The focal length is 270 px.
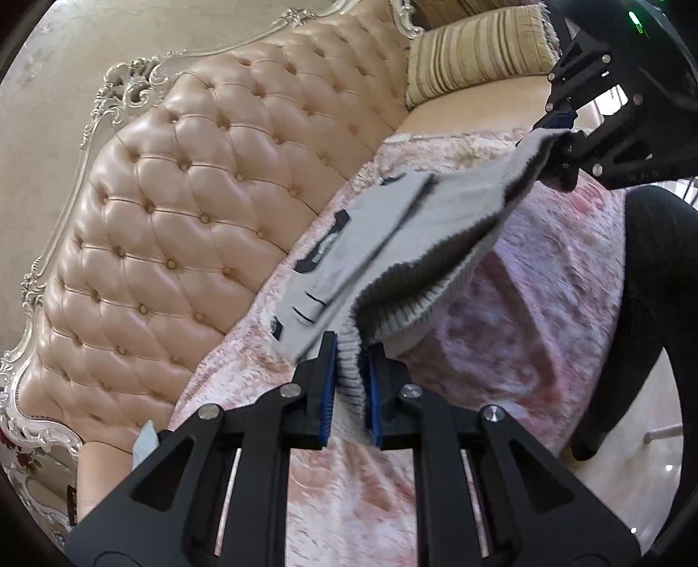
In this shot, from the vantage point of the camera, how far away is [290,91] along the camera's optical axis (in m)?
0.59

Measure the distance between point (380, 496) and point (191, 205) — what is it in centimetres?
62.3

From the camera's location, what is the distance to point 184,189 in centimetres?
49.8

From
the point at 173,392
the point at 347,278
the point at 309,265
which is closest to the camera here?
the point at 347,278

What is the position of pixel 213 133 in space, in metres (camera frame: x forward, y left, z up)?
(0.514, 0.330, 0.337)

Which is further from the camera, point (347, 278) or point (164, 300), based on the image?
point (164, 300)

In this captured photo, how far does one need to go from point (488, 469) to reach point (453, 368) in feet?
0.54

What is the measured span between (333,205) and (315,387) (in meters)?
0.57

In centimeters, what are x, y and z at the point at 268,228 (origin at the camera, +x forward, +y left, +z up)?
(62.8, 20.6, 11.2)

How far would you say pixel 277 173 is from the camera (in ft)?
2.02

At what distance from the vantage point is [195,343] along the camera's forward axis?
0.55 metres

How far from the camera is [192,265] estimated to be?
1.737ft

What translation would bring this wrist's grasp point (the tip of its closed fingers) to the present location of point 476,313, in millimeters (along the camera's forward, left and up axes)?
(83, -107, 1)

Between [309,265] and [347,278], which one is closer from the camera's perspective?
[347,278]

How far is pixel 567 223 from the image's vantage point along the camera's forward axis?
0.21m

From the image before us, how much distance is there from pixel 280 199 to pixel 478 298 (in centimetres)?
54.8

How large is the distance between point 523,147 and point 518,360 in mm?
159

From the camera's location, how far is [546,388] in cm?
15.7

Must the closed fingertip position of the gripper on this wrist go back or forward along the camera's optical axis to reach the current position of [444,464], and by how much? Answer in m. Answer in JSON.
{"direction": "back", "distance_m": 0.083}

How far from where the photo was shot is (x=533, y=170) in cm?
13.0

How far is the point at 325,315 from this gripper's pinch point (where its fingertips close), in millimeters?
216

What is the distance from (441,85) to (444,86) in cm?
1.0

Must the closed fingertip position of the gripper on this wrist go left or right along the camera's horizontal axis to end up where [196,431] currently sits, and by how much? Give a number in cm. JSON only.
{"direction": "left", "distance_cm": 4.2}

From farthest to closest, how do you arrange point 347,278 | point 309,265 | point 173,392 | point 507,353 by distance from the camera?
1. point 173,392
2. point 309,265
3. point 347,278
4. point 507,353

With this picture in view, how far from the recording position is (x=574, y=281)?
0.581 feet

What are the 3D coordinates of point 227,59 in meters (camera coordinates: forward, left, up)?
(0.527, 0.363, 0.622)

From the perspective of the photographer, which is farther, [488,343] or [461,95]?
[461,95]
